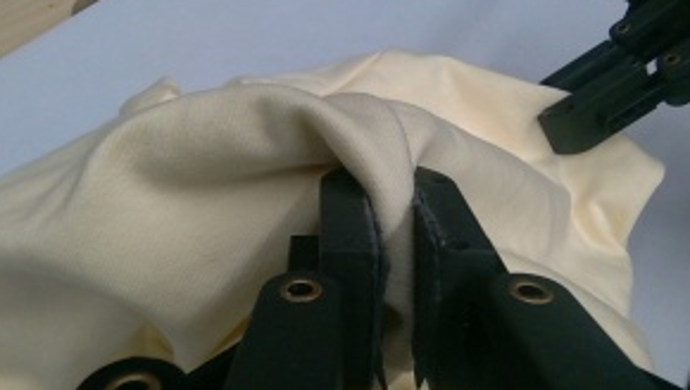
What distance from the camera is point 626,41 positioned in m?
0.20

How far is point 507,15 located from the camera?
14.58 inches

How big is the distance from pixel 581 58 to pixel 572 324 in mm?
170

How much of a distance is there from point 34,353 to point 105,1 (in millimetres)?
277

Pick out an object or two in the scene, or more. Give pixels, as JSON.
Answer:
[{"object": "cloth", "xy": [191, 186]}]

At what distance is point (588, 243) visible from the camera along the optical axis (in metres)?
0.20

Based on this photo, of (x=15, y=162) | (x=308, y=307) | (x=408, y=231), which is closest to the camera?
(x=308, y=307)

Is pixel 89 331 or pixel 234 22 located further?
pixel 234 22

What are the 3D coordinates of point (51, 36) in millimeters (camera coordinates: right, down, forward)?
(-179, -96, 304)

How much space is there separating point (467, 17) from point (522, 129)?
0.20 metres

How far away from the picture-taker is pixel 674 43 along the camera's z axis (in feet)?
0.64

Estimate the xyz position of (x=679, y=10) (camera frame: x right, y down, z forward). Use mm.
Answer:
(125, -69, 192)

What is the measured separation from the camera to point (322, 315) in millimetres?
62

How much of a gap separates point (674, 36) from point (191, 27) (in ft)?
0.86

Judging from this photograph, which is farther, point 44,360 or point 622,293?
point 622,293

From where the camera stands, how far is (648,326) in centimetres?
25.0

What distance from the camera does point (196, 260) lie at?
101 mm

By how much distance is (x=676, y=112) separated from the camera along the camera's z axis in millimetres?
336
